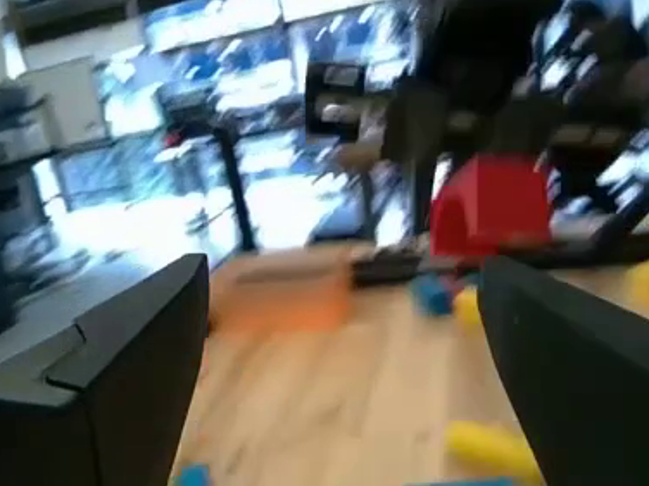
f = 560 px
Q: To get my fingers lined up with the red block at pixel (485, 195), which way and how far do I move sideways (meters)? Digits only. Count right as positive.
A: 0.081
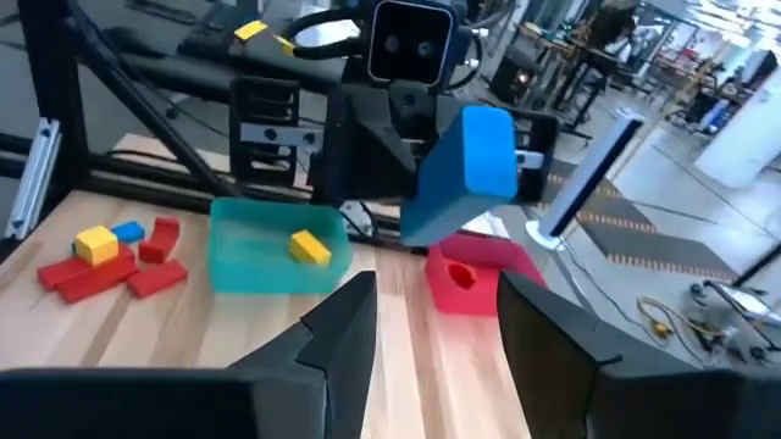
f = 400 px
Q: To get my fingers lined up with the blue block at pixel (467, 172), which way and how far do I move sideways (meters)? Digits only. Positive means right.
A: 0.011
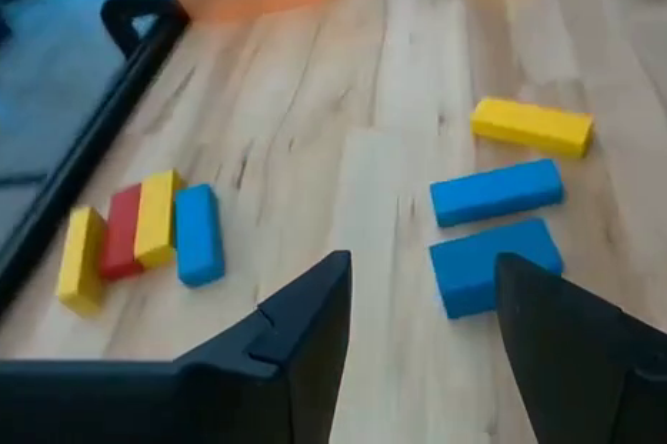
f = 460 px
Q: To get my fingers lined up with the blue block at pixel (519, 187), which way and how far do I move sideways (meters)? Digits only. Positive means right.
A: 0.069
